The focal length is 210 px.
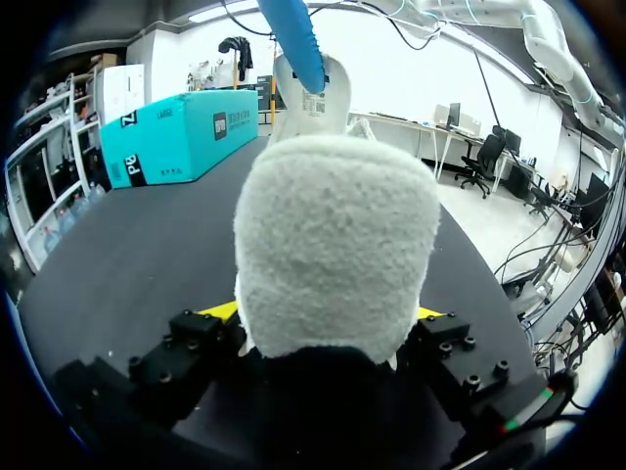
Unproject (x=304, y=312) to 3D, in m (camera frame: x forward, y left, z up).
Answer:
(0.055, 0.004, -0.023)

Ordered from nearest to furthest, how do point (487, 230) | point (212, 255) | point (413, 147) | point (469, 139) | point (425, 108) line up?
point (212, 255), point (487, 230), point (469, 139), point (425, 108), point (413, 147)

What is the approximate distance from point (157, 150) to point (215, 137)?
0.411 feet

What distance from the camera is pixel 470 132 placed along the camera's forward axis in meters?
2.480

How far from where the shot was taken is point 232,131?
420 millimetres

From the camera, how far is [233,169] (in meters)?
0.349

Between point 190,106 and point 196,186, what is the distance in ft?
0.450

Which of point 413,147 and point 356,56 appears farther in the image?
point 413,147

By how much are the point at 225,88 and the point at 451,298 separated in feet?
9.954

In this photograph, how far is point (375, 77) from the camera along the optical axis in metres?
2.288

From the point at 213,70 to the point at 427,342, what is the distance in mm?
3674

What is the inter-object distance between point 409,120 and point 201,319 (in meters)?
2.952

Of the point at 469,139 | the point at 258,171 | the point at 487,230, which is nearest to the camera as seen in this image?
the point at 258,171

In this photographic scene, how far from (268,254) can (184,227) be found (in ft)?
0.675

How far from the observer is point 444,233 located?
0.219 metres

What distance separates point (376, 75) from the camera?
2.268m

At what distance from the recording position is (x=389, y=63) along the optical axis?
211.8 cm

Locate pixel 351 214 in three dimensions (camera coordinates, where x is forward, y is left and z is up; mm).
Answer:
(48, -8, 4)

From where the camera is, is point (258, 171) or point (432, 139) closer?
point (258, 171)

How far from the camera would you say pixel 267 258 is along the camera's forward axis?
0.053m

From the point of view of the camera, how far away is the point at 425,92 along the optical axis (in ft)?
7.590

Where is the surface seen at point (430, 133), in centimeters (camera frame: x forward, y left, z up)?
(257.9, -174.3, 148.7)
